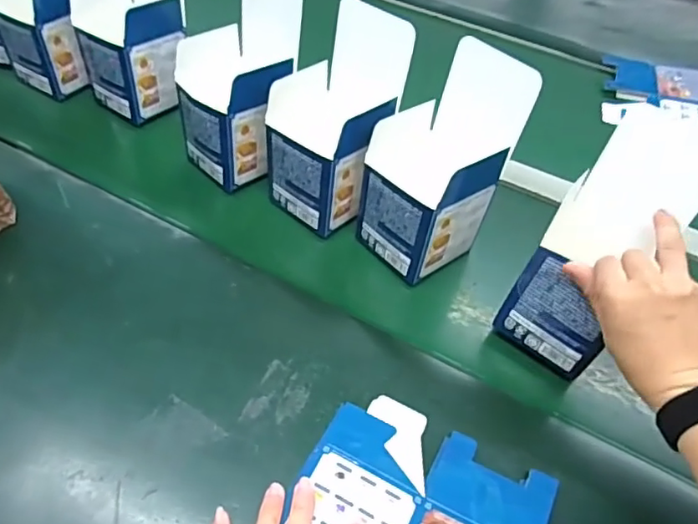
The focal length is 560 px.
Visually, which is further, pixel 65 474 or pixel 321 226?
pixel 321 226

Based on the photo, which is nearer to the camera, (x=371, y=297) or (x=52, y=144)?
(x=371, y=297)

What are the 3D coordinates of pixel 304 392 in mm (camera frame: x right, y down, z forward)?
(-35, 103, 439)

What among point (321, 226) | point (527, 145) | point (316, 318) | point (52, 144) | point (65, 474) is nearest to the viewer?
point (65, 474)

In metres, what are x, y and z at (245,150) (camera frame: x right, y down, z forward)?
(-0.102, -0.109, 0.552)

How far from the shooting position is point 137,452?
15.69 inches

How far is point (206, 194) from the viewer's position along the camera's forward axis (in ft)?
1.999

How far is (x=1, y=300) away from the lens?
1.526 ft

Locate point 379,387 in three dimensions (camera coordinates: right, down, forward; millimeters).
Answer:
(24, 100, 445)

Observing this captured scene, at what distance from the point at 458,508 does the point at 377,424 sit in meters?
0.081

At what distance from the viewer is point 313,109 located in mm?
515

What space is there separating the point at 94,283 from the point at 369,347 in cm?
24.8

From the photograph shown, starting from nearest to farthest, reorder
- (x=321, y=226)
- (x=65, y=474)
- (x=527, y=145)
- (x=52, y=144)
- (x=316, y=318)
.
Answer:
(x=65, y=474) < (x=316, y=318) < (x=321, y=226) < (x=52, y=144) < (x=527, y=145)

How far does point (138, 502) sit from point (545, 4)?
85.5 cm

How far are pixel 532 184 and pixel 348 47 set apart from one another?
0.864 ft

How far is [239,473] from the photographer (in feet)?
1.305

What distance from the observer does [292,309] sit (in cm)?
48.7

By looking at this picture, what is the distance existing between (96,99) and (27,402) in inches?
15.29

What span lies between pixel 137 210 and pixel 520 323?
37.4 cm

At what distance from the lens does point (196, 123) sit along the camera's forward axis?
0.545 metres

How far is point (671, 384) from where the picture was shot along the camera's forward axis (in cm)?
35.1

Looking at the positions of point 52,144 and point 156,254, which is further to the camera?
point 52,144

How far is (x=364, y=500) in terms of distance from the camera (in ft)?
1.261
